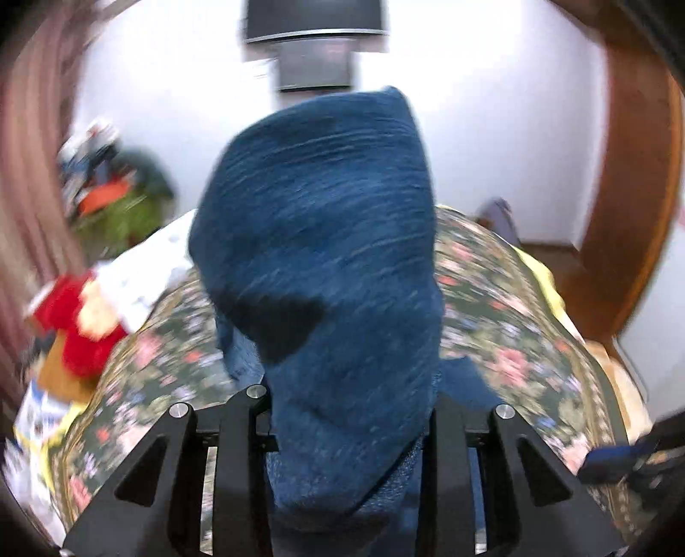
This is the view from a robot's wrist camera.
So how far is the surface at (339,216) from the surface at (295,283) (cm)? 2 cm
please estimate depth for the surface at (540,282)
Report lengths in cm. 42 cm
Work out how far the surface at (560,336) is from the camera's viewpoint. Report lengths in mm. 307 mm
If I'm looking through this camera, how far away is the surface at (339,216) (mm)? 60 mm
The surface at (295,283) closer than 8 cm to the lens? yes
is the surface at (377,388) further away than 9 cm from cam no
